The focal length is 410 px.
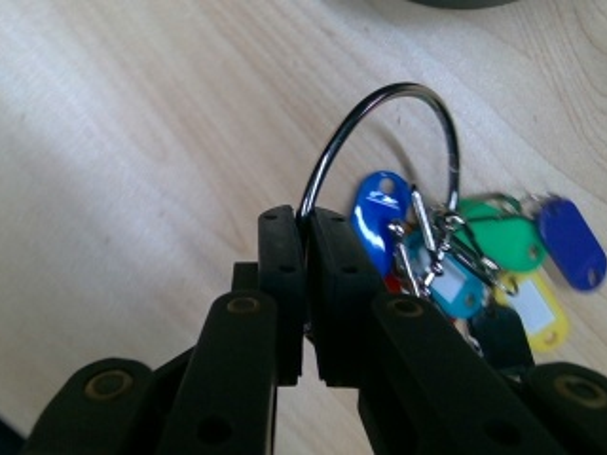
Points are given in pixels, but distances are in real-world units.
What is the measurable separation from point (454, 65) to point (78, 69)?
0.468 ft

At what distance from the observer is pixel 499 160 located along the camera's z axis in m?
0.178

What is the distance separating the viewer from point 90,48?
0.143m

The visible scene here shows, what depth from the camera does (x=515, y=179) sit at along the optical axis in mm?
181

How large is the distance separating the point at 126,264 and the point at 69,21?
9.3 cm

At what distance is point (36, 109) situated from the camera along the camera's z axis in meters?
0.146

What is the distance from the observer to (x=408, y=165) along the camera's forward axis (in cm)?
17.3

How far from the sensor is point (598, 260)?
195mm

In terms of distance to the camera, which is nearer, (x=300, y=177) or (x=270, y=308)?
(x=270, y=308)

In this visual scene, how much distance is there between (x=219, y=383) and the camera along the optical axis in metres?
0.055

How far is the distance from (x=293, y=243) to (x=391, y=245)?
92mm

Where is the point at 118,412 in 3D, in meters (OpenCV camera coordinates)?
(-0.023, 0.023, 0.050)

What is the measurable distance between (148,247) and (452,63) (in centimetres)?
14.1

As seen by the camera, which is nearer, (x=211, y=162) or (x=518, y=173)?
(x=211, y=162)

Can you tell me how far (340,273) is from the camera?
8.0cm

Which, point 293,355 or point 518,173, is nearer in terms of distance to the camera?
point 293,355

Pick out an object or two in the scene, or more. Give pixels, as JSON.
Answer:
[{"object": "thin metal key ring", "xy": [395, 122]}]

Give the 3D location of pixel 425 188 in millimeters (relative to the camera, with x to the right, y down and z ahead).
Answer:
(50, -16, 176)
